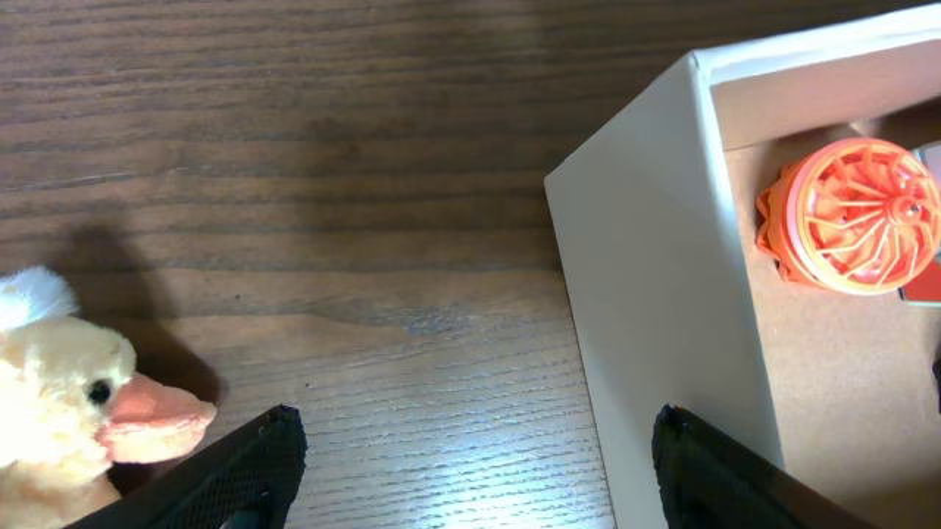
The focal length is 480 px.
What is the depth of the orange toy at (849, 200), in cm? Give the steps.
True span: about 5.0 cm
Endpoints: (849, 140), (849, 293)
Span in pixels = 293 - 140 = 153 px
Distance from the camera = focal length * true span / span in pixels = 480 * 5.0 / 153 = 15.7 cm
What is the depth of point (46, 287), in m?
0.124
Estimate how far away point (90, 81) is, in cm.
15.9
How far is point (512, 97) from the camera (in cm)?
17.1
